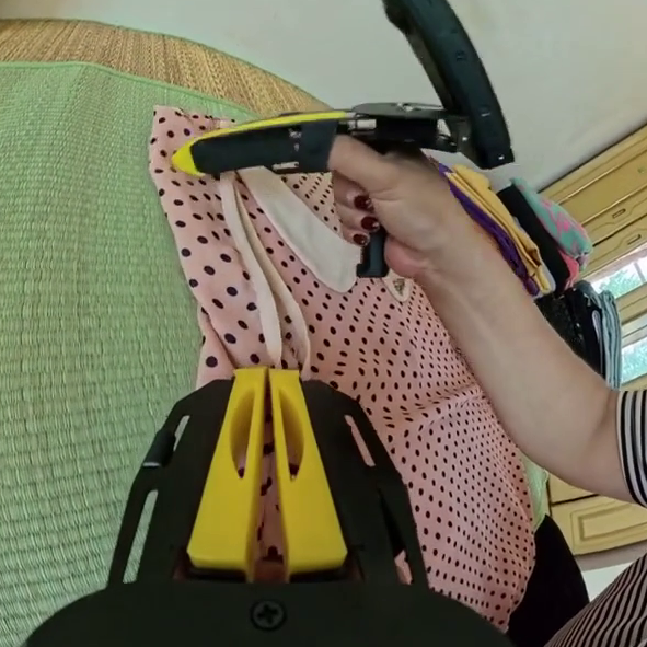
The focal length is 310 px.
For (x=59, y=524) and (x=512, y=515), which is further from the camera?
(x=512, y=515)

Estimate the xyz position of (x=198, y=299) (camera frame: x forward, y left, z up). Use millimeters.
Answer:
(183, 77, 17)

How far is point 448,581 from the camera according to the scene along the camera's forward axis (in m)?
0.222

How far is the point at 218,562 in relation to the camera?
0.164 feet

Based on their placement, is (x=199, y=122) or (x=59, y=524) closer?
(x=59, y=524)

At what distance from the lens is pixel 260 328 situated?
20.4cm

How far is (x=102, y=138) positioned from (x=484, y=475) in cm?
55.8

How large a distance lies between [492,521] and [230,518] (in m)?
0.427

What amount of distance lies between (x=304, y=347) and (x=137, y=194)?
17.3 cm

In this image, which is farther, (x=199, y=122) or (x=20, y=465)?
(x=199, y=122)

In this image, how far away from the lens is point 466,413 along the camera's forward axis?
0.381 meters

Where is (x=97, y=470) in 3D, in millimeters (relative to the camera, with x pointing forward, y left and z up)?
(107, 105, -66)

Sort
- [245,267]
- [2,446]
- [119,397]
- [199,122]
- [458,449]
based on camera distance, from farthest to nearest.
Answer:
[458,449]
[199,122]
[245,267]
[119,397]
[2,446]

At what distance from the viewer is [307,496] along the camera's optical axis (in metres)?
0.069

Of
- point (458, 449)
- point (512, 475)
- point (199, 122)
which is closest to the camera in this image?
point (199, 122)

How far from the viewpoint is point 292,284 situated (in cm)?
25.9

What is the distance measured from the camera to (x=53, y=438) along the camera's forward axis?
0.099 metres

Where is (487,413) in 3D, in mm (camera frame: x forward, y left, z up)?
(428, -256, -124)

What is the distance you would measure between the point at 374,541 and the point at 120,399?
0.454ft

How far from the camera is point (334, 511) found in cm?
6.6

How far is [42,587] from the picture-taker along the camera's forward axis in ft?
0.198

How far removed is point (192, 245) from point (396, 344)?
223 mm

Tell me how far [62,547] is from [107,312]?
0.127 meters
